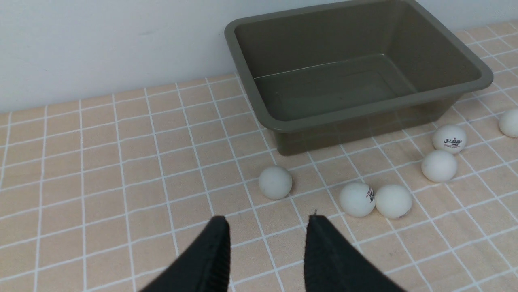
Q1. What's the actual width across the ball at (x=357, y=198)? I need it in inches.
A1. ~1.6 in.

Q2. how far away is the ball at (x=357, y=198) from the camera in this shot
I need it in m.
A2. ~0.405 m.

